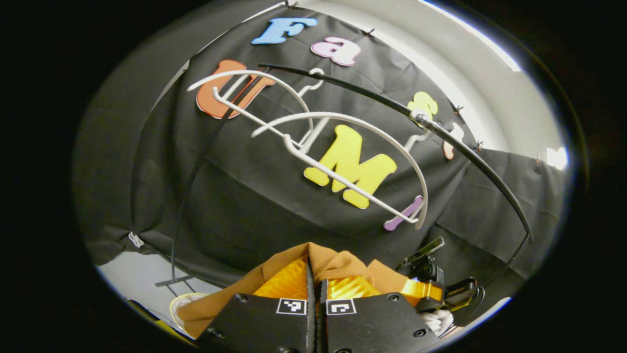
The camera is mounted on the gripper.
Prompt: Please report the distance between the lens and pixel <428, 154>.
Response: About 70.1 cm.

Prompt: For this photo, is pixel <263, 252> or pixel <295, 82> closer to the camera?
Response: Pixel <295, 82>.

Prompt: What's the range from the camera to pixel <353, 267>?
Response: About 10.4 cm.

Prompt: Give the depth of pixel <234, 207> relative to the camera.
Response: About 63.7 cm.

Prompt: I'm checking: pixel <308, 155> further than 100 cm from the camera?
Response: No.

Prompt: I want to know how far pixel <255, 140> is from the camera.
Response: About 58.1 cm.

